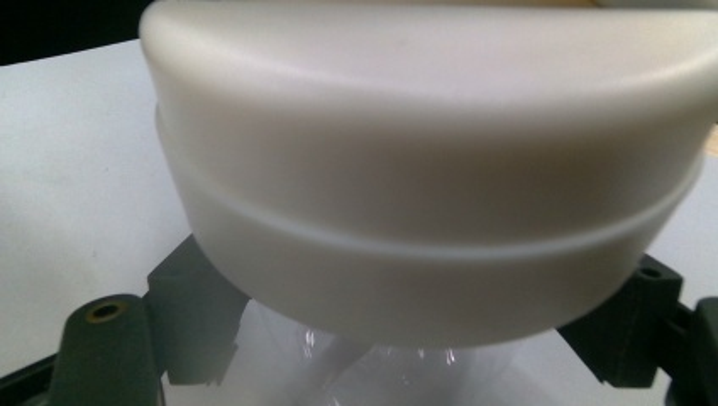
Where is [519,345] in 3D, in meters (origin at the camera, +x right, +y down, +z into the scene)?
(0.059, 0.053, 0.135)

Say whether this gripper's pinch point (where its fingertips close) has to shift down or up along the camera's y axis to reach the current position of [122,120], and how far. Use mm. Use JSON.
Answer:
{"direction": "up", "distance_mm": 62}

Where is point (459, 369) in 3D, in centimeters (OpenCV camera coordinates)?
(3.6, 5.9, 12.9)

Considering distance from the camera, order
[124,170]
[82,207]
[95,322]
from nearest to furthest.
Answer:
[95,322]
[82,207]
[124,170]

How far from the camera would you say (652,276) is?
0.069 m

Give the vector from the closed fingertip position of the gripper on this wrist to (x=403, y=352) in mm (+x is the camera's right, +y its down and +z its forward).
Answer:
(8, 48, 21)

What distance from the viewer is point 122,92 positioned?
281mm

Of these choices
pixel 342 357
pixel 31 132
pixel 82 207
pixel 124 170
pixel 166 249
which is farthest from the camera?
pixel 31 132

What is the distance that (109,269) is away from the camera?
6.25 inches

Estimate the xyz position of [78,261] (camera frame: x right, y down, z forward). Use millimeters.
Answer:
(-124, 26, 162)

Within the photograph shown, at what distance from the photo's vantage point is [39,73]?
0.998 feet

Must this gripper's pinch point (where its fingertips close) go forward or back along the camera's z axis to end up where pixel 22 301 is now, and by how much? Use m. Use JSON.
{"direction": "forward", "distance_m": 0.034}

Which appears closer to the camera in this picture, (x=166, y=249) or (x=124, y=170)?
(x=166, y=249)

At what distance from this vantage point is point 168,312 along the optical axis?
66 millimetres

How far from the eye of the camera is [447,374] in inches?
5.01

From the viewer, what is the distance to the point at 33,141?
23.0 cm

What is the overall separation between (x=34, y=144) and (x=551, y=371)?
30.2 centimetres

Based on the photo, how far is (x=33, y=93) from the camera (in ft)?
0.913

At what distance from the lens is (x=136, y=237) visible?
0.172 metres

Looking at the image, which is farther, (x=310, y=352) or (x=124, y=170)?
(x=124, y=170)

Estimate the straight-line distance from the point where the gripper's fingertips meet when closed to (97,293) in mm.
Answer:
125

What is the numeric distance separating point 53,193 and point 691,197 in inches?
13.56

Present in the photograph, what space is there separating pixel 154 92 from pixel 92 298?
0.627 feet

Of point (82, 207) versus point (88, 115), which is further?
point (88, 115)

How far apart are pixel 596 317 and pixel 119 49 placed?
16.51 inches

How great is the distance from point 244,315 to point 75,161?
157mm

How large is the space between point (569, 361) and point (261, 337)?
11.2 centimetres
